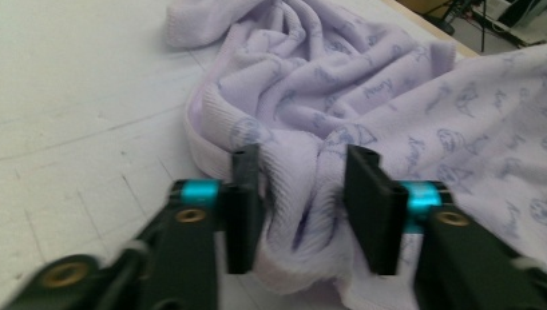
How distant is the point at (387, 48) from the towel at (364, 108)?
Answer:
Around 0.068 m
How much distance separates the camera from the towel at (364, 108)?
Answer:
Around 0.194 m
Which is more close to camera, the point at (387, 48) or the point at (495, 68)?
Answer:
The point at (495, 68)
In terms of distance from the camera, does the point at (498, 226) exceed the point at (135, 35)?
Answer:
Nope
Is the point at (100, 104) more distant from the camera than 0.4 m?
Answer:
Nope
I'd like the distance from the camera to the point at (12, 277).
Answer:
Around 0.107 m
